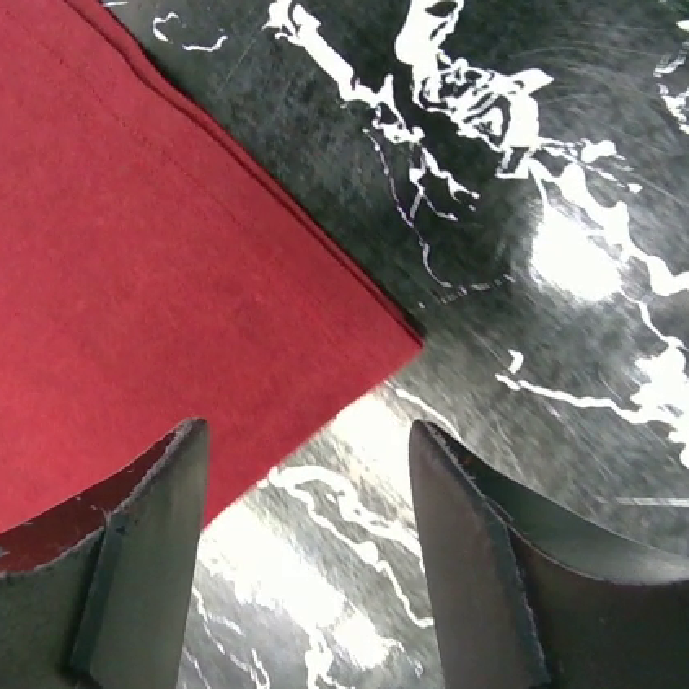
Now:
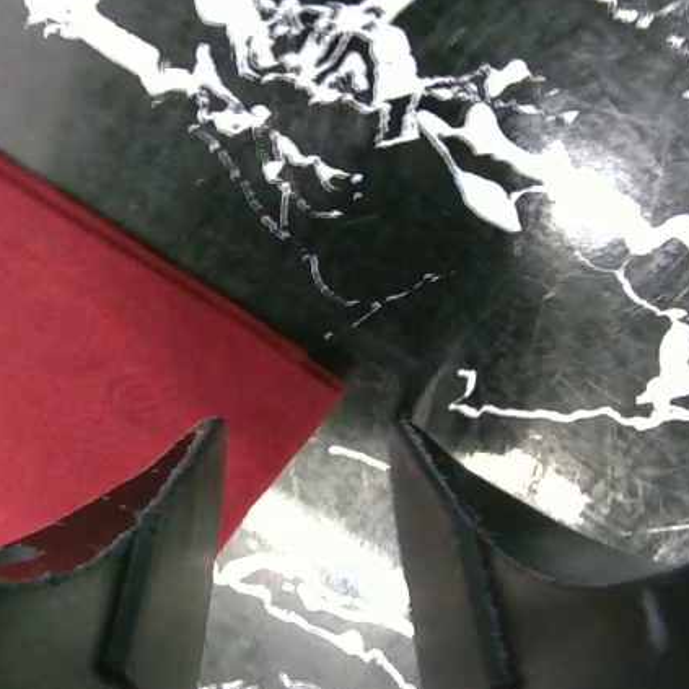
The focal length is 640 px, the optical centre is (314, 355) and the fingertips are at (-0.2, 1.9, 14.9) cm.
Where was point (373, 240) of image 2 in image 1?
[474, 242]
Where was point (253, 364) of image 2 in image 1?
[359, 314]
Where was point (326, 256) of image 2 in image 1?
[436, 246]
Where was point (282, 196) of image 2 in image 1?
[417, 195]
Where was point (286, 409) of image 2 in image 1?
[374, 353]
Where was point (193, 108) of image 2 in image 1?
[370, 117]
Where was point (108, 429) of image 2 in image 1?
[226, 340]
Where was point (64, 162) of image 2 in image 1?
[257, 132]
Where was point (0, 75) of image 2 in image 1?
[228, 58]
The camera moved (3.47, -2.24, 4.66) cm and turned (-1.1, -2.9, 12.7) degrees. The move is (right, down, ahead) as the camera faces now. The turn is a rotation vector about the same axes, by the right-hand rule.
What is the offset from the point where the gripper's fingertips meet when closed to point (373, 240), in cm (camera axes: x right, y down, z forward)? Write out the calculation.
Match in image 1: (474, 242)
Lens distortion: small
With the camera's turn undone = (474, 242) rotated by (1.1, 2.9, -12.7) degrees = (479, 191)
Parallax in x = 479 − 373 = 106 px
Pixels from centre = 479 − 314 = 165 px
Depth = (focal length × move right − pixels from centre × move ahead) / parallax = (640 × 3.47 − 165 × 4.66) / 106 = (2220.8 − 768.9) / 106 = 1451.9 / 106 = 13.7 cm
Right of the camera = (x − centre x) × depth / focal length = (373 − 314) × 13.7 / 640 = 1.3 cm
Down from the camera = (y − centre y) × depth / focal length = (240 − 355) × 13.7 / 640 = -2.5 cm
Offset = (right, down, depth) − fingertips = (1.3, -2.5, 13.7) − (-0.2, 1.9, 14.9) = (1.5, -4.4, -1.2) cm
Is that point where the fingertips would close? no
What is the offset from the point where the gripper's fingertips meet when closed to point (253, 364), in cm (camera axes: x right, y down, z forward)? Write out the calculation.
Match in image 1: (359, 314)
Lens distortion: small
With the camera's turn undone = (359, 314) rotated by (1.1, 2.9, -12.7) degrees = (380, 289)
Parallax in x = 380 − 253 = 127 px
Pixels from centre = 380 − 314 = 66 px
Depth = (focal length × move right − pixels from centre × move ahead) / parallax = (640 × 3.47 − 66 × 4.66) / 127 = (2220.8 − 307.56) / 127 = 1913.24 / 127 = 15.1 cm
Right of the camera = (x − centre x) × depth / focal length = (253 − 314) × 15.1 / 640 = -1.4 cm
Down from the camera = (y − centre y) × depth / focal length = (364 − 355) × 15.1 / 640 = 0.2 cm
Offset = (right, down, depth) − fingertips = (-1.4, 0.2, 15.1) − (-0.2, 1.9, 14.9) = (-1.2, -1.7, 0.2) cm
Is that point where the fingertips would close? maybe
